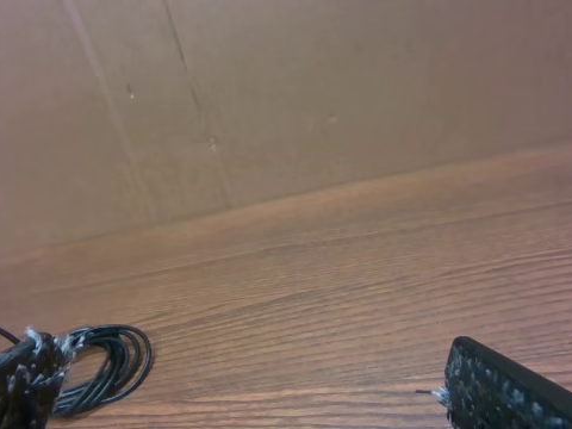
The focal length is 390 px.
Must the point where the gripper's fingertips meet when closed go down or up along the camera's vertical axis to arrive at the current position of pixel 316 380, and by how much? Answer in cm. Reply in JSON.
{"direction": "down", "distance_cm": 9.7}

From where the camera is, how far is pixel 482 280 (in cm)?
36.3

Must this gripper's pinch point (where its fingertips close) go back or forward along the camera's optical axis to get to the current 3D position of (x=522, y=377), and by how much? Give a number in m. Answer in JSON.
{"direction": "back", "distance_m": 0.020}

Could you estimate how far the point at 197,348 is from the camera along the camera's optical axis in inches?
14.55

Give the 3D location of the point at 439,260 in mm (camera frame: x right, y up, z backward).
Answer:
(154, -47, -403)

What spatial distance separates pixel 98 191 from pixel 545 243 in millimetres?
639

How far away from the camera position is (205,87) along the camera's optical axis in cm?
56.7

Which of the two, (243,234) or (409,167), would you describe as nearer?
(243,234)

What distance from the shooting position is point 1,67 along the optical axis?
571mm

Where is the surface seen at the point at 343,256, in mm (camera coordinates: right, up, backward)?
(65, -48, -449)

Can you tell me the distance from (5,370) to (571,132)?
679 millimetres

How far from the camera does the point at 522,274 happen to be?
35.7cm

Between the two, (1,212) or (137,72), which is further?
(1,212)

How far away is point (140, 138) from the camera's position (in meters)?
0.607

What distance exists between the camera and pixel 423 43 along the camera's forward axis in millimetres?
523

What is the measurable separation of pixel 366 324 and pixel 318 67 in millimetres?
363

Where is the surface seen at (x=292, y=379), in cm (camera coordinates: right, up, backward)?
(0.5, -13.4, -31.4)

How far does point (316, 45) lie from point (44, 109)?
0.440 metres

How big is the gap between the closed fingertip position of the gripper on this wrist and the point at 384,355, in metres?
0.248

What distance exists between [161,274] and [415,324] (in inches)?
13.00

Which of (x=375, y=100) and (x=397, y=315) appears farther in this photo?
(x=375, y=100)

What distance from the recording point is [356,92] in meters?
0.556

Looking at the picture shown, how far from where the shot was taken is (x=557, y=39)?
0.512m

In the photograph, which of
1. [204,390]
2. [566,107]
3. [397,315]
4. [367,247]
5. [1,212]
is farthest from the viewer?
[1,212]

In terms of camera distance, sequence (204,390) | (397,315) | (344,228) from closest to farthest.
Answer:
(204,390), (397,315), (344,228)

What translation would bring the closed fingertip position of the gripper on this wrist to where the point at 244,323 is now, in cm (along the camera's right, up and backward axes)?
(-3.5, -7.5, -29.1)

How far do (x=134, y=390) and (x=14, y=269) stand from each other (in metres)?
0.469
